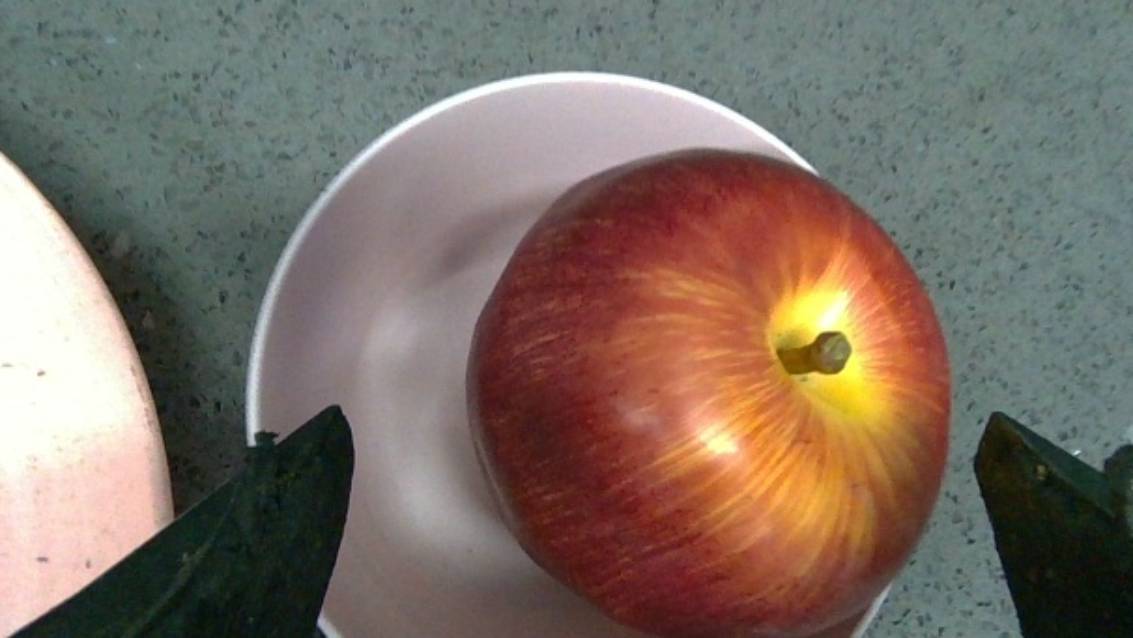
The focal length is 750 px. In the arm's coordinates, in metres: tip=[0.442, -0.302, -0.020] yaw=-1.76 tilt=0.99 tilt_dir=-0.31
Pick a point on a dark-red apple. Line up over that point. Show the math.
Dark-red apple: at (711, 393)
Spot straight below the gripper: (663, 438)
Offset right in the image ~ 0.003 m
Offset up in the image ~ 0.004 m
Image right, in the arm's axes = (cos(yaw), sin(yaw)) = (cos(-1.76), sin(-1.76)) = (-0.188, -0.982)
Image up, in the arm's axes = (-sin(yaw), cos(yaw)) = (0.982, -0.188)
Move = offset right * image right + offset up * image up = 0.003 * (-0.188, -0.982) + 0.004 * (0.982, -0.188) = (0.003, -0.004) m
Target = tip + move = (0.442, -0.302) + (0.003, -0.004) = (0.445, -0.306) m
Length of the move = sqrt(0.003**2 + (-0.004)**2) = 0.005 m
Lined up already (within 0.02 m)? 0.005 < 0.02, so yes
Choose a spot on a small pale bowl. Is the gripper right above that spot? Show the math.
Small pale bowl: at (374, 313)
Spot straight below the gripper: (663, 438)
Offset right in the image ~ -0.044 m
Offset up in the image ~ 0.034 m
Image right, in the arm's axes = (cos(yaw), sin(yaw)) = (cos(-1.76), sin(-1.76)) = (-0.188, -0.982)
Image up, in the arm's axes = (-sin(yaw), cos(yaw)) = (0.982, -0.188)
Move = offset right * image right + offset up * image up = -0.044 * (-0.188, -0.982) + 0.034 * (0.982, -0.188) = (0.042, 0.037) m
Target = tip + move = (0.442, -0.302) + (0.042, 0.037) = (0.484, -0.265) m
Length of the move = sqrt(0.042**2 + 0.037**2) = 0.056 m
Lined up (within 0.02 m)? 0.056 >= 0.02, so no
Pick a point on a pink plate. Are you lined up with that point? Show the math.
Pink plate: at (57, 442)
Spot straight below the gripper: (663, 438)
Offset right in the image ~ -0.096 m
Offset up in the image ~ 0.005 m
Image right, in the arm's axes = (cos(yaw), sin(yaw)) = (cos(-1.76), sin(-1.76)) = (-0.188, -0.982)
Image up, in the arm's axes = (-sin(yaw), cos(yaw)) = (0.982, -0.188)
Move = offset right * image right + offset up * image up = -0.096 * (-0.188, -0.982) + 0.005 * (0.982, -0.188) = (0.023, 0.093) m
Target = tip + move = (0.442, -0.302) + (0.023, 0.093) = (0.465, -0.209) m
Length of the move = sqrt(0.023**2 + 0.093**2) = 0.096 m
Lined up (within 0.02 m)? 0.096 >= 0.02, so no
